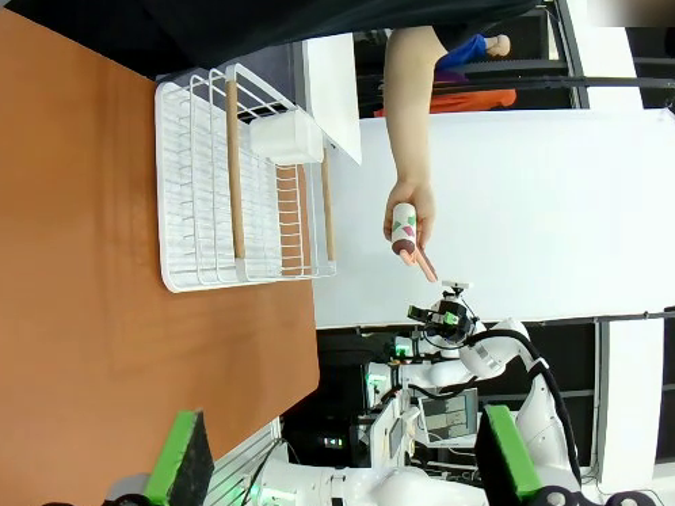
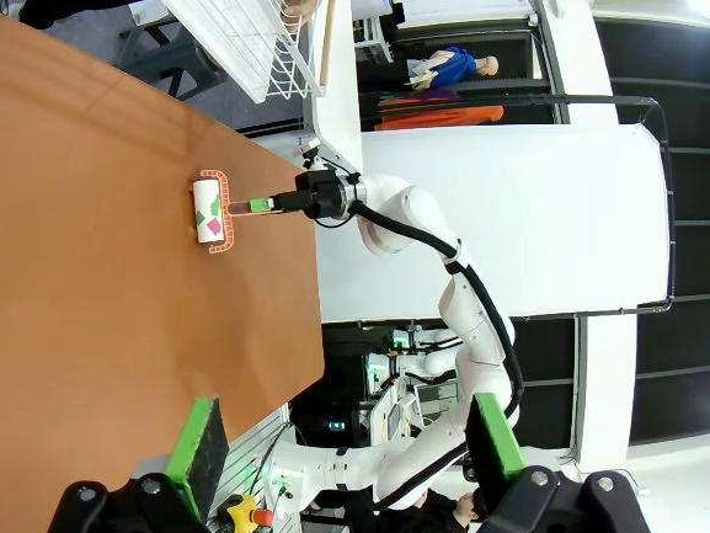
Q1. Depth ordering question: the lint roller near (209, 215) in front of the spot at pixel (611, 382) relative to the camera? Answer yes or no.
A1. yes

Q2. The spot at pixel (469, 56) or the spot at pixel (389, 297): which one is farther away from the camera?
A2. spot at pixel (469, 56)

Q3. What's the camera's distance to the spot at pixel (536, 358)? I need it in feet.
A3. 11.6

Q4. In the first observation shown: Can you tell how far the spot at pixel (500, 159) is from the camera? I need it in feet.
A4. 6.1

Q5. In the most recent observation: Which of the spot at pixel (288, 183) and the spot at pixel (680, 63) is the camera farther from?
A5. spot at pixel (680, 63)

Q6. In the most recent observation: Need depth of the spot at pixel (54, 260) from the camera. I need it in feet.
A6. 1.3

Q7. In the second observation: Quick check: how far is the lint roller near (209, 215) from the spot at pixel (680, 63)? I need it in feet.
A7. 14.0

